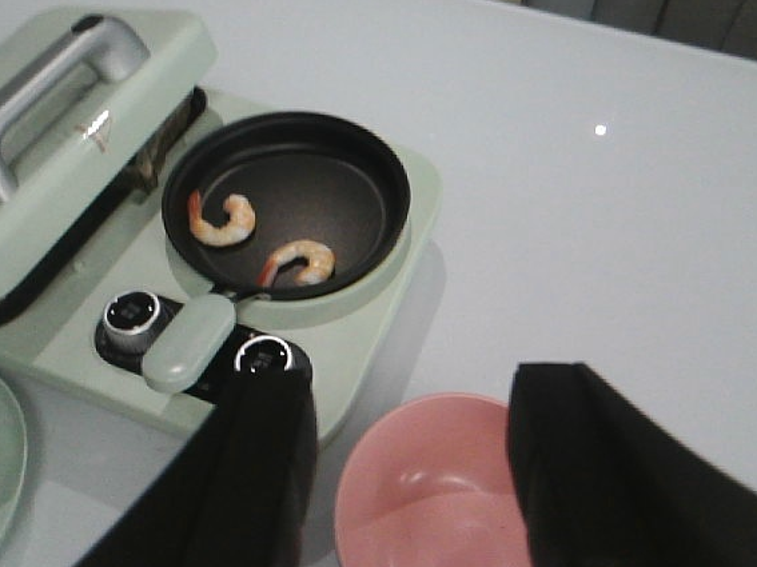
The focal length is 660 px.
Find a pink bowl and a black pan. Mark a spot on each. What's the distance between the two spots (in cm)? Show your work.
Pink bowl: at (425, 500), depth ≈ 37.7 cm
Black pan: at (322, 180), depth ≈ 48.5 cm
Offset in the image plane ≈ 20.5 cm
Depth offset = 48.5 - 37.7 = 10.8 cm
Total distance = sqrt(offset in the image plane^2 + depth offset^2) = sqrt(20.5^2 + 10.8^2) = 23.2 cm
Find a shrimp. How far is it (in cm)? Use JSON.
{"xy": [238, 227], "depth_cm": 44.2}
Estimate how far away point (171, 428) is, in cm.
36.6
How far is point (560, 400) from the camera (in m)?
0.10
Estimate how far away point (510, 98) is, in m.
0.65
